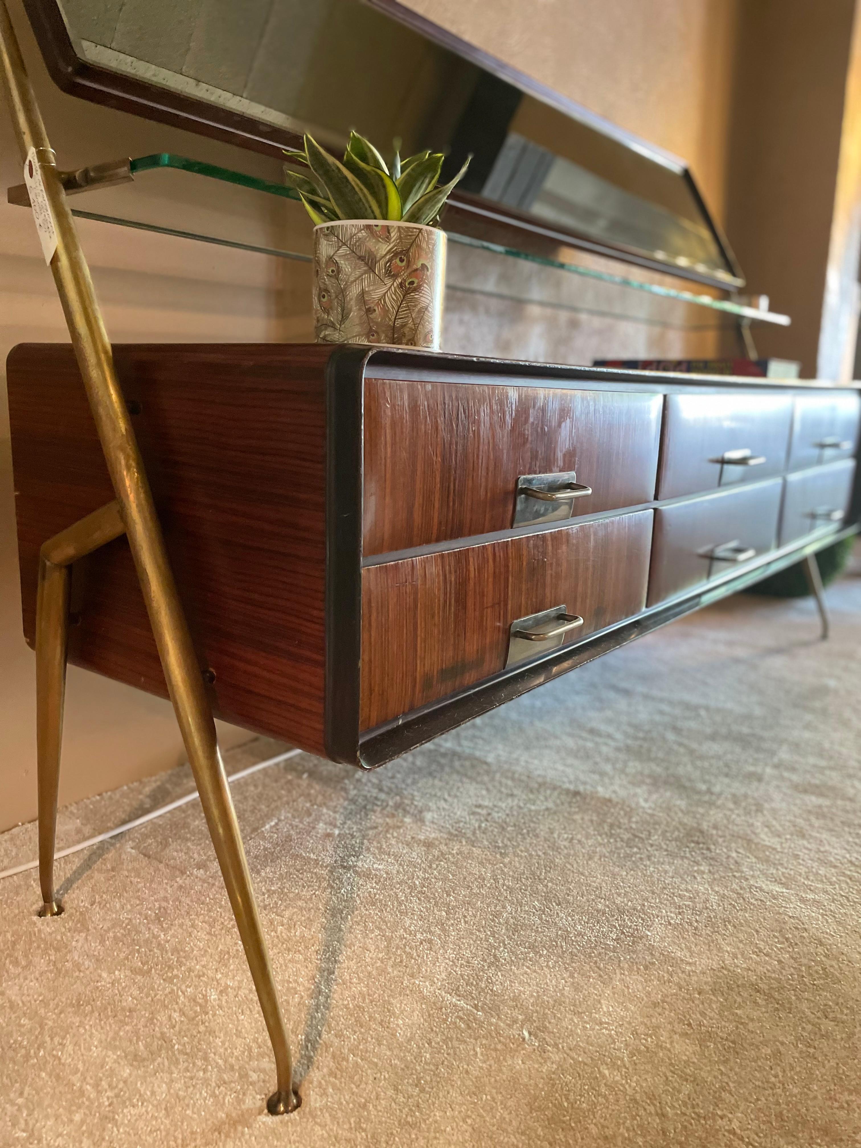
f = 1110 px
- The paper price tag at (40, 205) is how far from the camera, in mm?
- About 963 mm.
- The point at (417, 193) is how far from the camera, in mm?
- About 1049 mm.
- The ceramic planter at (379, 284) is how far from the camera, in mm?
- About 1016 mm.
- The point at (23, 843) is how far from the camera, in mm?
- About 1271 mm.
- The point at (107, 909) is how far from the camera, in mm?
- About 1157 mm.
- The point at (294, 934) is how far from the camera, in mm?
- About 1129 mm.
